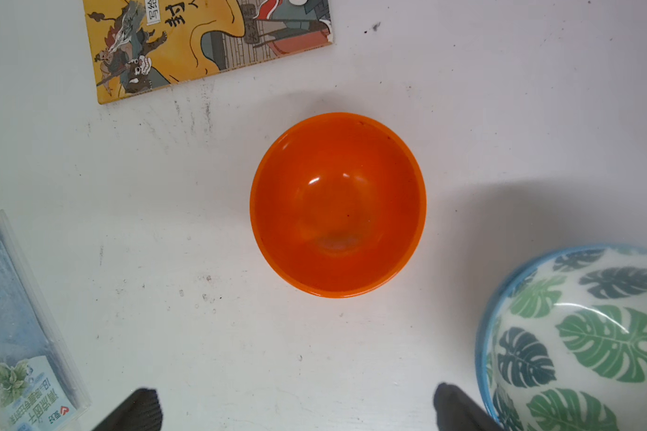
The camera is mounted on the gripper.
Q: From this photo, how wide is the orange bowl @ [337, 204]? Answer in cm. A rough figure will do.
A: 11 cm
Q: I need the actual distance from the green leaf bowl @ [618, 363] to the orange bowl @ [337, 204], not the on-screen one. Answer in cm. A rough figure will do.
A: 20 cm
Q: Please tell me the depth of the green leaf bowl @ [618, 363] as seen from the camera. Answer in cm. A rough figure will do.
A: 19 cm
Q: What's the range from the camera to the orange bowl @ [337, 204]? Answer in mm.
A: 247 mm
